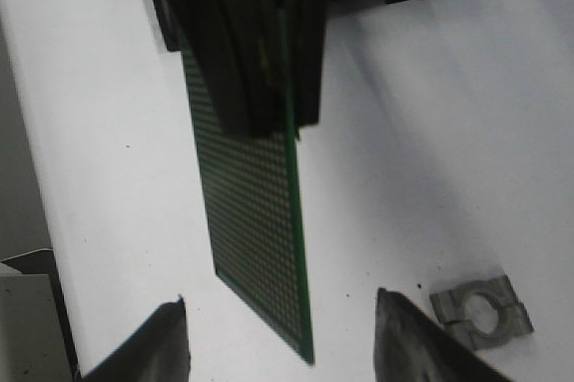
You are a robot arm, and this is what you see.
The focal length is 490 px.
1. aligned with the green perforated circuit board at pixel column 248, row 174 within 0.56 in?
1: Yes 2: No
2
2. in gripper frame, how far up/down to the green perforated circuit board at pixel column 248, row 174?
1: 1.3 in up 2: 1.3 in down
1
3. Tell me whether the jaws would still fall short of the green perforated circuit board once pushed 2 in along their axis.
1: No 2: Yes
1
